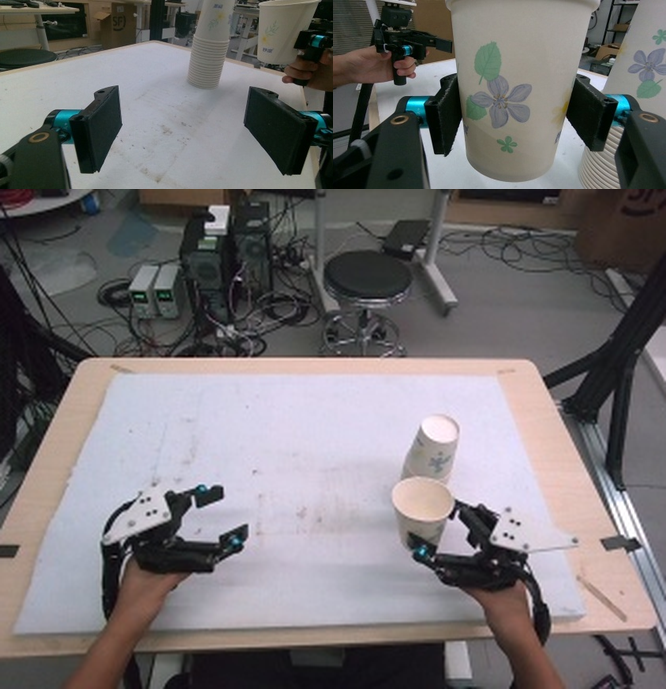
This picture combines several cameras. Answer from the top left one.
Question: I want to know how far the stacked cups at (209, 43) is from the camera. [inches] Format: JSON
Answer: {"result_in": 13}

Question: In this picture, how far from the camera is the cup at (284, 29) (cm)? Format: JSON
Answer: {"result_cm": 23}

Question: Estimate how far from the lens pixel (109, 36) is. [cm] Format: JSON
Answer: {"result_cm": 247}

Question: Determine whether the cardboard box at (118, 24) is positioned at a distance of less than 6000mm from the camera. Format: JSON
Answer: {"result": true}

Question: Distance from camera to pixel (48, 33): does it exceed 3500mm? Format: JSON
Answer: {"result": false}

